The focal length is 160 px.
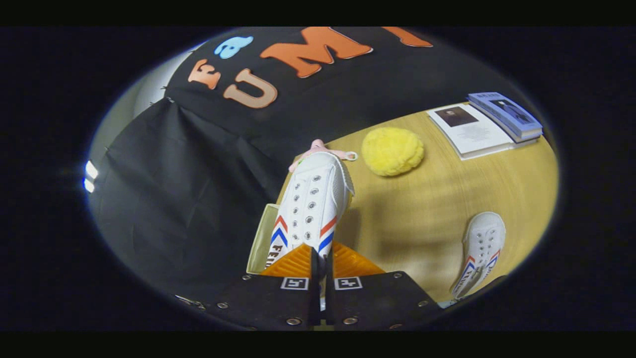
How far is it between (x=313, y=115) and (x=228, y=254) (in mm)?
1114

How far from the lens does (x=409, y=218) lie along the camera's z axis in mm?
291

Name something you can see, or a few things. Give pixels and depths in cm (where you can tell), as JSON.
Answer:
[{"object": "wooden table", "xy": [422, 209], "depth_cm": 28.0}, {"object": "white shoe", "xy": [312, 204]}, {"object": "open white booklet", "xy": [469, 132]}, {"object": "blue book", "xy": [507, 114]}]

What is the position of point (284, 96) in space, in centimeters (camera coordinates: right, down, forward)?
(-17.8, -47.9, 63.9)

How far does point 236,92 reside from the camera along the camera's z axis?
2.029ft

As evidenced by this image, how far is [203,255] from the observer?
733 mm

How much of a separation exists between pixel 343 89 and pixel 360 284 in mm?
717

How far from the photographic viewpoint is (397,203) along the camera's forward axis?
0.328m

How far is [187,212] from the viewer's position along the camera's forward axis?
0.724 metres

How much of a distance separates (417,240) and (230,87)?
1.002 metres

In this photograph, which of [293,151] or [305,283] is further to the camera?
[293,151]

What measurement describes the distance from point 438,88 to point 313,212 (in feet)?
2.354

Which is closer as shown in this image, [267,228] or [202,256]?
[267,228]

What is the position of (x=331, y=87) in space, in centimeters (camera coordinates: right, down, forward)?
(3.8, -46.8, 55.9)

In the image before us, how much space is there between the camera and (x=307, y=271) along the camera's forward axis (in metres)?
0.089

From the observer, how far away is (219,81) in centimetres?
53.3

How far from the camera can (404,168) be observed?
32.0 centimetres
